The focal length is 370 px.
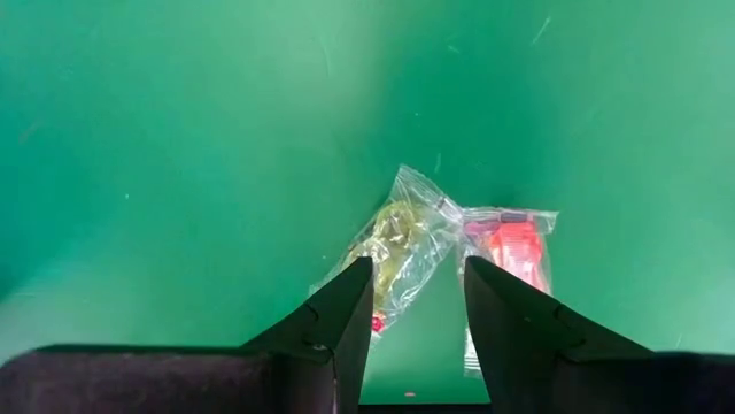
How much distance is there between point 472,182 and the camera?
0.14 metres

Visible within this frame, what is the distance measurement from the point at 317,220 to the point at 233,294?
2.16 inches

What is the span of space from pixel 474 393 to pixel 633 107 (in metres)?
0.14

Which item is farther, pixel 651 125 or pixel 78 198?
pixel 78 198

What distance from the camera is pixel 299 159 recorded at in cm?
14.3

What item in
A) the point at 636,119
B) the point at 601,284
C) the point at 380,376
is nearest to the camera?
the point at 636,119

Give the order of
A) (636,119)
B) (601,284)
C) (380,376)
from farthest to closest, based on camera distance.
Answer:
(380,376) → (601,284) → (636,119)

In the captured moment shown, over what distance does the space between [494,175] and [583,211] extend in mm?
38

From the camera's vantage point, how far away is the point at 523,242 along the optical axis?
0.14 metres

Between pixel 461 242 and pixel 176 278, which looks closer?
pixel 461 242

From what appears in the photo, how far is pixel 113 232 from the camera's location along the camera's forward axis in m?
0.16

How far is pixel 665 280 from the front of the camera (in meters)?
0.15

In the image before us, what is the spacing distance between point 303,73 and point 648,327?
0.18m

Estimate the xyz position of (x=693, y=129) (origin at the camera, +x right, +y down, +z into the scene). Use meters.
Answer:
(0.114, -0.029, 0.130)

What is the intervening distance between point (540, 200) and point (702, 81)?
0.06 meters

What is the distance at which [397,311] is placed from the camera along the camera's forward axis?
0.16m

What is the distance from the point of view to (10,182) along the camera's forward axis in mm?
155

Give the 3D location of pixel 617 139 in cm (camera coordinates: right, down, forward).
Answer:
(8.9, -2.6, 13.3)

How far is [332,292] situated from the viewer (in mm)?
81

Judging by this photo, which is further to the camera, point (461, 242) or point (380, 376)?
point (380, 376)

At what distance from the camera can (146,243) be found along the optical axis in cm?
16.1

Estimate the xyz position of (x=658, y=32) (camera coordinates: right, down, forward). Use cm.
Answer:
(9.5, -5.8, 12.1)

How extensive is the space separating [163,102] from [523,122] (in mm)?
134
